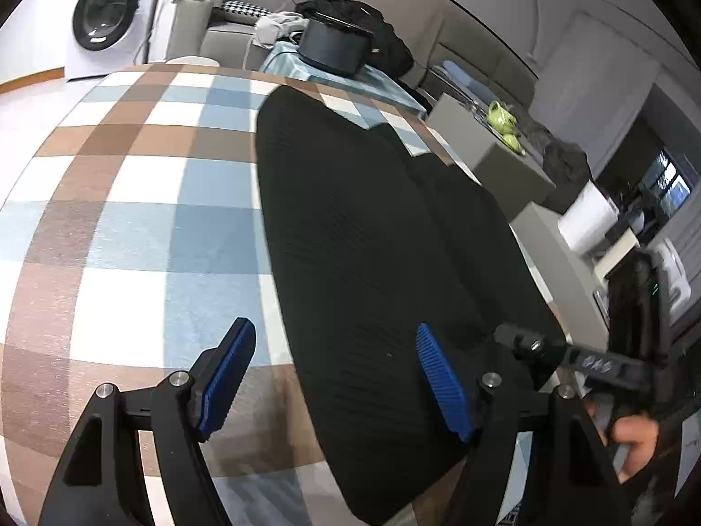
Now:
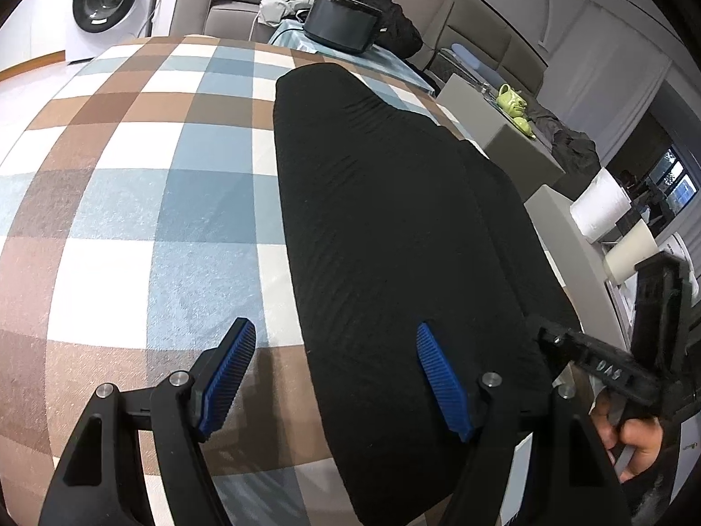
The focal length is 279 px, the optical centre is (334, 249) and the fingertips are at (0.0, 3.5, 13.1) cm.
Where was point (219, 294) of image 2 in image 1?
[227, 319]
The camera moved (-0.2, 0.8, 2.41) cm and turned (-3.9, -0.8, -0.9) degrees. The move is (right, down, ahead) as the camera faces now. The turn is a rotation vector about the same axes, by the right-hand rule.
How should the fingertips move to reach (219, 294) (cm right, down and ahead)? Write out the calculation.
In image 1: (227, 319)
Lens distortion: small
Without the rotation = (227, 319) rotated by (3.9, 0.8, 0.9) degrees = (232, 297)
Parallax in x = 232 - 219 = 13 px
Pixels from centre = 232 - 334 = -102 px
Depth = (focal length × move right - pixels from centre × move ahead) / parallax = (279 × (-0.2) - (-102) × 2.41) / 13 = (-55.8 - (-245.82)) / 13 = 190.02 / 13 = 14.6 cm
Right of the camera ≈ -6.5 cm
Down from the camera ≈ 2.5 cm
From the fingertips = (right, down, depth) - fingertips = (-6.5, 2.5, 14.6) - (0.0, 3.5, 13.1) = (-6.5, -1.0, 1.5) cm
Would closing now pinch that exact spot? no
